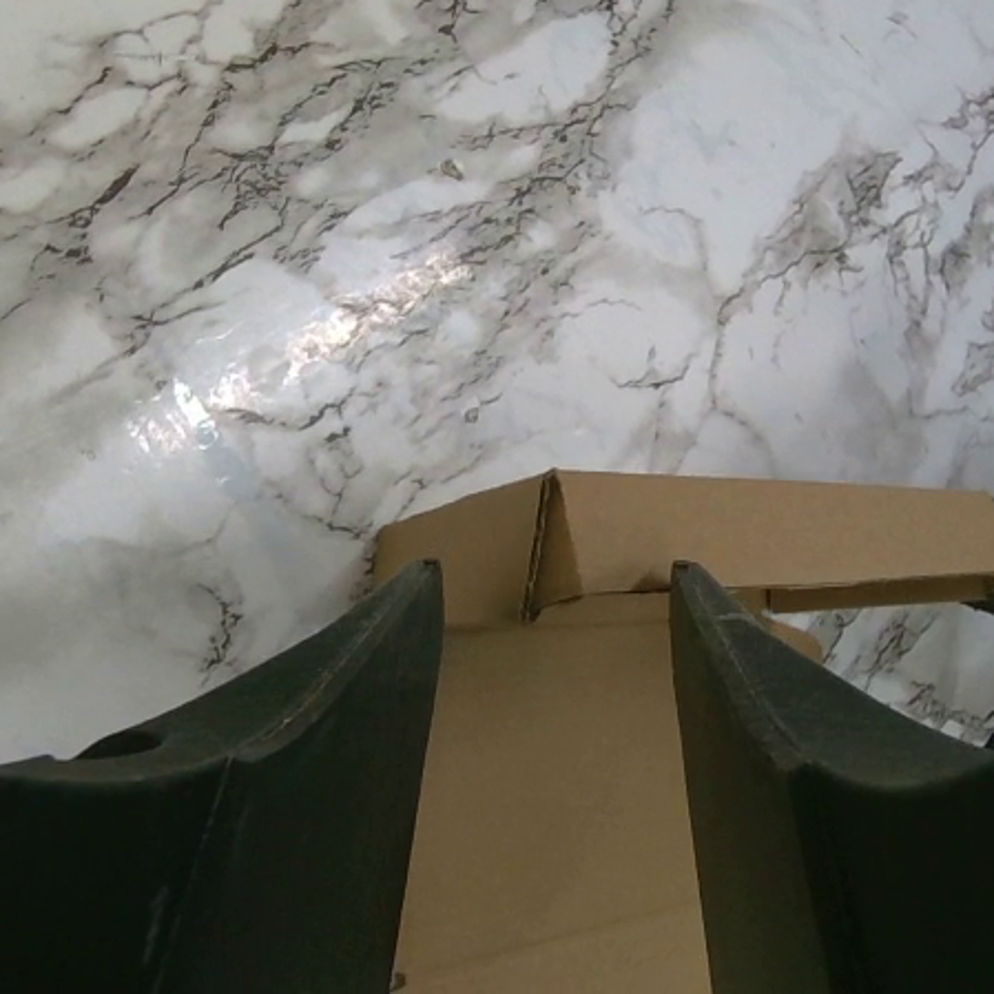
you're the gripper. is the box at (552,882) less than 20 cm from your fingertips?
yes
